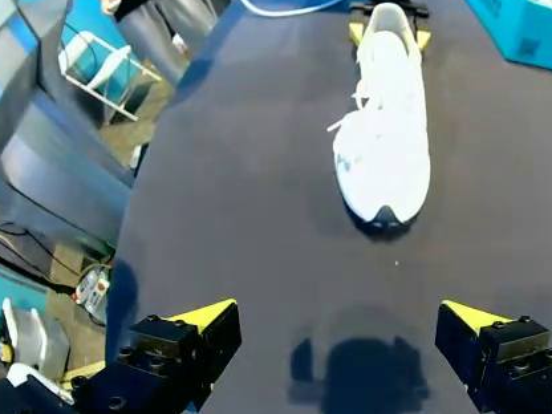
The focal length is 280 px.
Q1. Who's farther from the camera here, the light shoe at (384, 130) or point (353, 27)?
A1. point (353, 27)

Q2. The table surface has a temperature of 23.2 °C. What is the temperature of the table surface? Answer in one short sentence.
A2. The table surface is at 23.2 °C.

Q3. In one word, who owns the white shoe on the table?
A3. Unknown

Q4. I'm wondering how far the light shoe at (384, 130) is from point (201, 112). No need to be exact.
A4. 33cm

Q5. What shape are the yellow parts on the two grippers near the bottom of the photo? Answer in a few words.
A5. Pointed, like triangular wedges

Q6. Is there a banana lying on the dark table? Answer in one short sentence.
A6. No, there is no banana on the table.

